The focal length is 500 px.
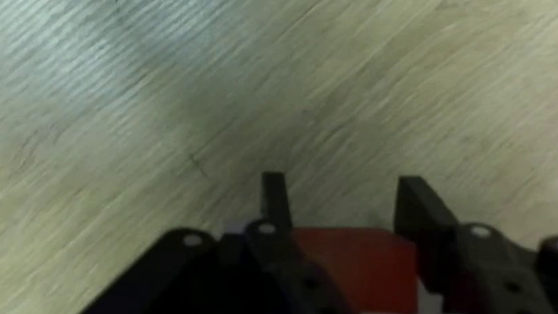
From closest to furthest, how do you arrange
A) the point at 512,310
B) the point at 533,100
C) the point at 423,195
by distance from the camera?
the point at 512,310, the point at 423,195, the point at 533,100

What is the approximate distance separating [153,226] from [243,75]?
0.081 meters

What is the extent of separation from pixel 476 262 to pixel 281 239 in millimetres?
43

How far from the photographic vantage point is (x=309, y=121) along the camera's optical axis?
0.236 meters

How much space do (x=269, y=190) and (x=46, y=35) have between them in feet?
0.434

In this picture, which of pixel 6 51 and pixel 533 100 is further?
pixel 533 100

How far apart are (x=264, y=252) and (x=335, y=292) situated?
0.023 meters

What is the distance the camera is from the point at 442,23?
0.796 ft

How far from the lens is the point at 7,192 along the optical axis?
214 millimetres

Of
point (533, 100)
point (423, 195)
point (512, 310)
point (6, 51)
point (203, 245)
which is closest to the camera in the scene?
point (512, 310)

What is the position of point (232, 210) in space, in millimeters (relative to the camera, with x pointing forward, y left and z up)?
(233, 22, -25)

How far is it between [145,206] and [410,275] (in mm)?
125

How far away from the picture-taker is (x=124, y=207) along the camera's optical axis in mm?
224

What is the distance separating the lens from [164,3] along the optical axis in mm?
220

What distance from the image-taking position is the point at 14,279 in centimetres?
21.8

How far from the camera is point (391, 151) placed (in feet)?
0.802

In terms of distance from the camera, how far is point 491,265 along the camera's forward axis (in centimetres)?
10.9

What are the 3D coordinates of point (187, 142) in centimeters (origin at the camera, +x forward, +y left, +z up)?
(22.7, 4.2, 0.6)

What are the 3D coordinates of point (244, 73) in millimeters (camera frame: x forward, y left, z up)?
(229, 16, 38)

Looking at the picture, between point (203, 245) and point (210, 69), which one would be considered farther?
point (210, 69)

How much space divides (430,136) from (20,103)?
189 mm

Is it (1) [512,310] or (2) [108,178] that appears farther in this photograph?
(2) [108,178]

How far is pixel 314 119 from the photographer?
9.32 inches
